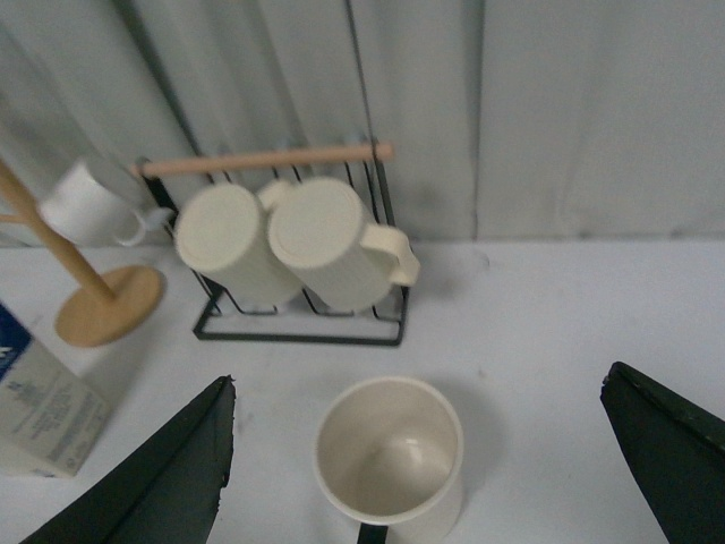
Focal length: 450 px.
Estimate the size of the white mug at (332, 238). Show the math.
Real size ≈ 13.1 cm
Edges: (274, 184), (388, 291)
Size in pixels = √((388 - 274)² + (291 - 184)²) = 156 px
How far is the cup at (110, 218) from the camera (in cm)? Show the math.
Real size ≈ 9.7 cm
Edges: (63, 176), (137, 242)
Size in pixels = √((137 - 63)² + (242 - 176)²) = 99 px
Depth = focal length · real size / size in pixels = 450 · 9.7 / 99 = 44.1 cm
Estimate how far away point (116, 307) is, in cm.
53.9
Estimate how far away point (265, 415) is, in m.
0.408
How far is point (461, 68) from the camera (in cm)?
35.9
